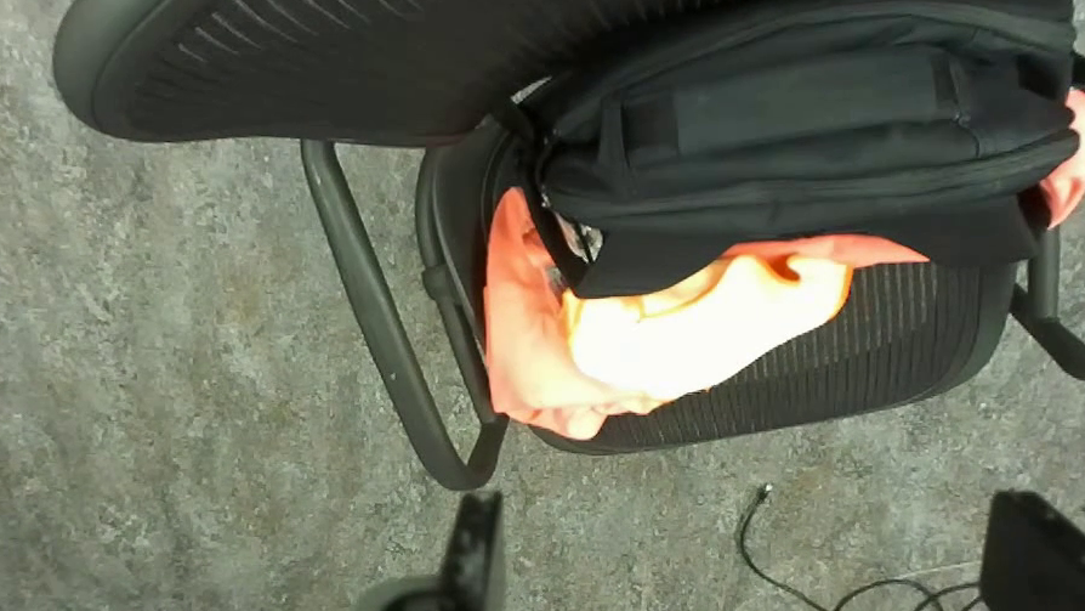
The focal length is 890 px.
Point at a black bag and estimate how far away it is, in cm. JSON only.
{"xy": [834, 111], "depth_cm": 39.0}
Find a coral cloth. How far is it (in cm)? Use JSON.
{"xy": [591, 357], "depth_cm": 80.1}
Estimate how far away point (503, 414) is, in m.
0.955
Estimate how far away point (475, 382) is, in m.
0.918
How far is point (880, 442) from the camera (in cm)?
147.4
